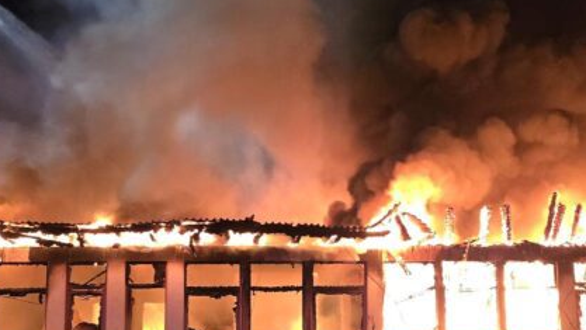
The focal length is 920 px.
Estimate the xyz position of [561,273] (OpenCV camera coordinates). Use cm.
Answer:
(622, 251, 2103)

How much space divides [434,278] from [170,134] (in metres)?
9.17

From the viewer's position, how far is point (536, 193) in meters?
28.4

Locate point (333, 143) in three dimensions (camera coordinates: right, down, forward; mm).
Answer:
(1270, -647, 28305)

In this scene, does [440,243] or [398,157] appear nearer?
[440,243]

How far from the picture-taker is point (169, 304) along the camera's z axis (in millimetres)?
19422

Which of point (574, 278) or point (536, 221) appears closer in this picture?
point (574, 278)

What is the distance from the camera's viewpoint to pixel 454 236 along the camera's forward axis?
20.2 m

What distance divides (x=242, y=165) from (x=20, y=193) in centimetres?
605

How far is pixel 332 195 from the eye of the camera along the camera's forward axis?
88.3 feet

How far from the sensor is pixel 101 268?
20.4 meters

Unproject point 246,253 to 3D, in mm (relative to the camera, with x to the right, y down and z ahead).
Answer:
(-998, 1924, 19924)

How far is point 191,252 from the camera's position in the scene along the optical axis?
19678mm

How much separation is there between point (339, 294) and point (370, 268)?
3.90 ft

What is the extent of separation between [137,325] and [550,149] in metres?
15.0

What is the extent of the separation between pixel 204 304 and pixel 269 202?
473cm

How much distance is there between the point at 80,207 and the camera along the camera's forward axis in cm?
2411

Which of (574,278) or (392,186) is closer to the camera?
(574,278)

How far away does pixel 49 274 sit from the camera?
19.7 metres

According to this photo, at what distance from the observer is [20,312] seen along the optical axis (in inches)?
828

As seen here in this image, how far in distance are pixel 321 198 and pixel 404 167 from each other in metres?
2.59
